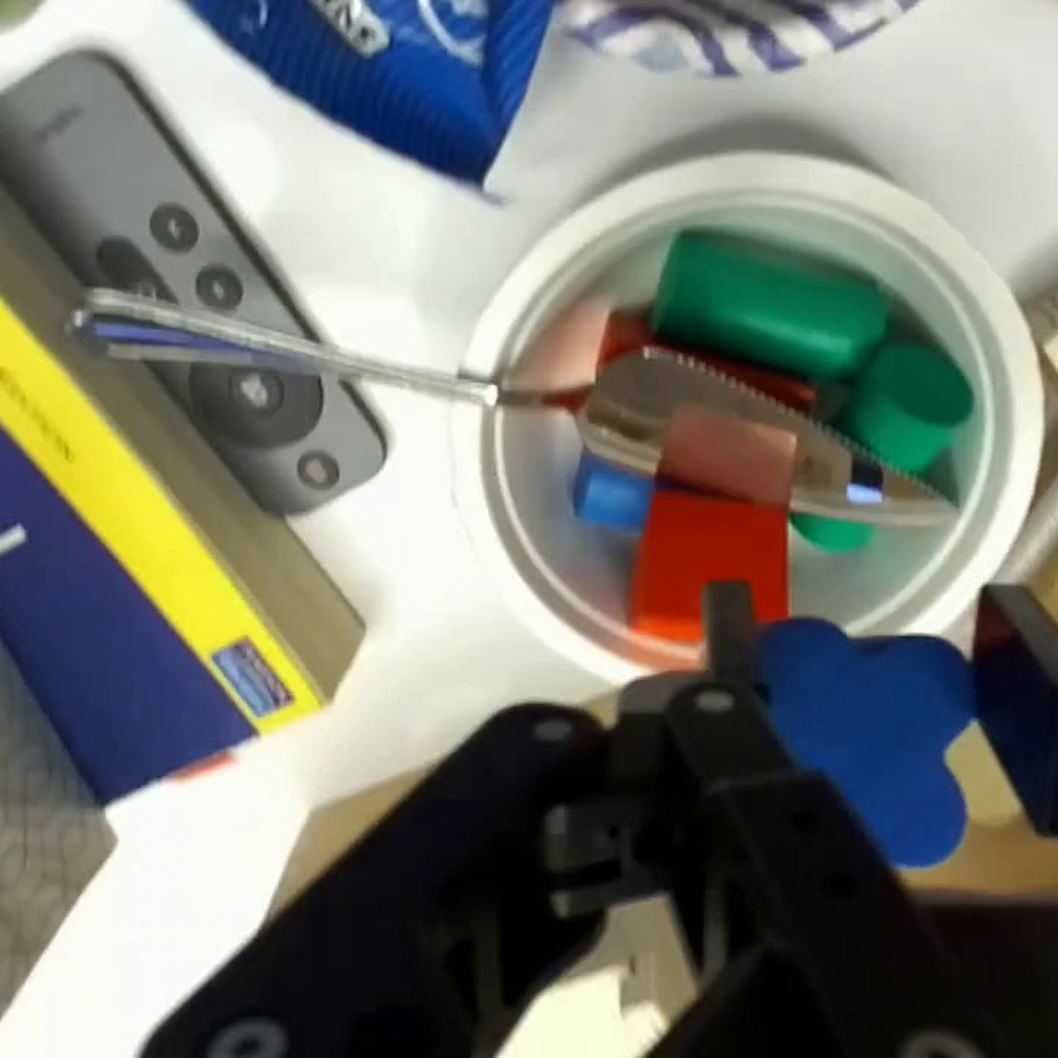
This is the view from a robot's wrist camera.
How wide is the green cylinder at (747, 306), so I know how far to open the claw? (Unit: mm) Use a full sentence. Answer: The green cylinder at (747, 306) measures 28 millimetres across.
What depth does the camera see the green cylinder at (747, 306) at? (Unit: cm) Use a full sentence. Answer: The green cylinder at (747, 306) is at a depth of 28.6 centimetres.
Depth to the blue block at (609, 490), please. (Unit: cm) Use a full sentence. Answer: The blue block at (609, 490) appears at a camera distance of 30.8 centimetres.
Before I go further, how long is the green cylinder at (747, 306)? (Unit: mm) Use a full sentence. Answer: Judging from the image, the green cylinder at (747, 306) is about 60 millimetres long.
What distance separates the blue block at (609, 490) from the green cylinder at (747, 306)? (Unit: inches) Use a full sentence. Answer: The vector from the blue block at (609, 490) to the green cylinder at (747, 306) has a length of 2.5 inches.
